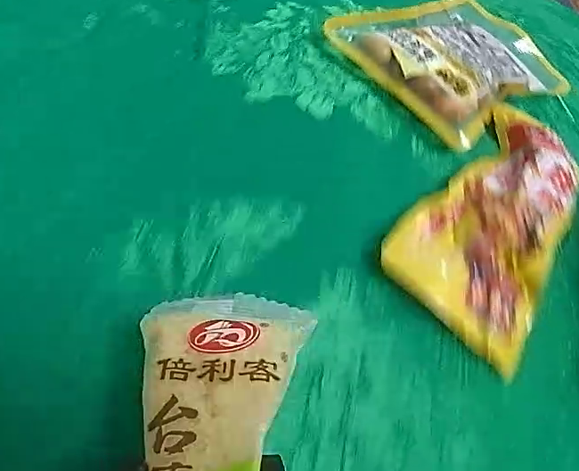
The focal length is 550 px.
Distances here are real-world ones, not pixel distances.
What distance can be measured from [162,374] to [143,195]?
0.088 metres

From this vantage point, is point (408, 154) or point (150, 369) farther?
point (408, 154)

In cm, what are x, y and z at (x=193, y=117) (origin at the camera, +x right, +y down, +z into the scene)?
(-3.8, -5.0, 22.2)

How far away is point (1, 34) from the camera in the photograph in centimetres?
23.4

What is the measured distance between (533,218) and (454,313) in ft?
0.220

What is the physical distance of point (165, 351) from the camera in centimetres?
12.2

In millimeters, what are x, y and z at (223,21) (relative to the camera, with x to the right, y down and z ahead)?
(-31, -116, 279)

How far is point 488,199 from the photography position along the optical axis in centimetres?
21.2

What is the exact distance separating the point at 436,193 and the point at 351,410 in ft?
0.370

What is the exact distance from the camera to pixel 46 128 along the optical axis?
0.200m

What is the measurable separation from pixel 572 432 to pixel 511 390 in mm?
32

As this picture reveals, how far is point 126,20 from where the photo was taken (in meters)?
0.262

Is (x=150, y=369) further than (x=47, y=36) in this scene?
No

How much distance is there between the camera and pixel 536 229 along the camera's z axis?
21.6cm

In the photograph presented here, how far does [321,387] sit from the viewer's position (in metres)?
0.161

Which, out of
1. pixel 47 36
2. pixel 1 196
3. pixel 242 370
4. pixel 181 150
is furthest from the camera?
pixel 47 36

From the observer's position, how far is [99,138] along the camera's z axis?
202 mm
